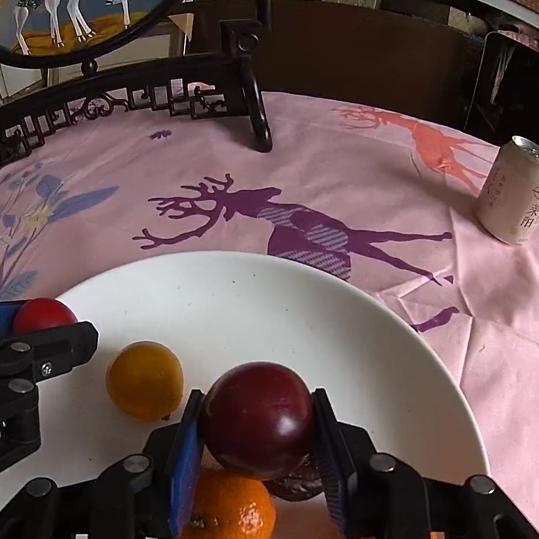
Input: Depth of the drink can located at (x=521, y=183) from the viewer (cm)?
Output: 20.3 cm or so.
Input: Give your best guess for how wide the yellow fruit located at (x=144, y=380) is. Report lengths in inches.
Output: It measures about 1.4 in.
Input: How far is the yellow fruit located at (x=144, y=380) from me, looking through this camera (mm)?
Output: About 138 mm.
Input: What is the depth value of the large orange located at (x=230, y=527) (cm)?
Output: Depth: 10.1 cm.
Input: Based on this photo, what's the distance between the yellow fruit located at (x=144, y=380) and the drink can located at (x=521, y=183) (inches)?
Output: I'd say 12.0 in.
